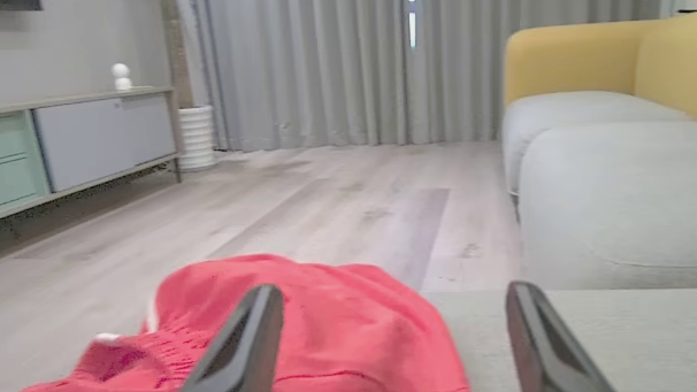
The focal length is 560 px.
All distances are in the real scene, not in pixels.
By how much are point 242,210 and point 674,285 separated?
1.954 m

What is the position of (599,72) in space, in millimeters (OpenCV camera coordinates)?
(1204, -591, 2681)

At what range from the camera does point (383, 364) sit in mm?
266

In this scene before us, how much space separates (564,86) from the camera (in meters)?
2.751

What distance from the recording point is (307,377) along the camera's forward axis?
0.236 metres

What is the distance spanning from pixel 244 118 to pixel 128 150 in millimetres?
1462

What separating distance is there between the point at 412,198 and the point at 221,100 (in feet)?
7.069

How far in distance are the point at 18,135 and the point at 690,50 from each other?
2.375m

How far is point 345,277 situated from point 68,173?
2195 millimetres

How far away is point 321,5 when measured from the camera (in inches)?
150.18

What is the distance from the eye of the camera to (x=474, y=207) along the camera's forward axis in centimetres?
216.6

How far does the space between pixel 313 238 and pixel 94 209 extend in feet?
4.005

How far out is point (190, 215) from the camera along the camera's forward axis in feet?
7.901

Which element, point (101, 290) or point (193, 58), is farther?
point (193, 58)

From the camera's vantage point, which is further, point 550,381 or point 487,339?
point 487,339

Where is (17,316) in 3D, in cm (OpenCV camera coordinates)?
(-86.8, 31.9, 150.3)

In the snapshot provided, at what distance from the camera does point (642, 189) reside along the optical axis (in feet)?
2.706

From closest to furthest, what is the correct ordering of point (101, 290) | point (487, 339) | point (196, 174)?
point (487, 339) → point (101, 290) → point (196, 174)

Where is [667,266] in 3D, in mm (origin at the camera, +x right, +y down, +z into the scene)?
(363, 79, 609)

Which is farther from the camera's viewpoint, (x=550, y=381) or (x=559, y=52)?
(x=559, y=52)

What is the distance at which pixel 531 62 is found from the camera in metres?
2.797

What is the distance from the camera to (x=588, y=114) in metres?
1.806

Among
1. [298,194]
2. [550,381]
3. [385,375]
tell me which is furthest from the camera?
[298,194]
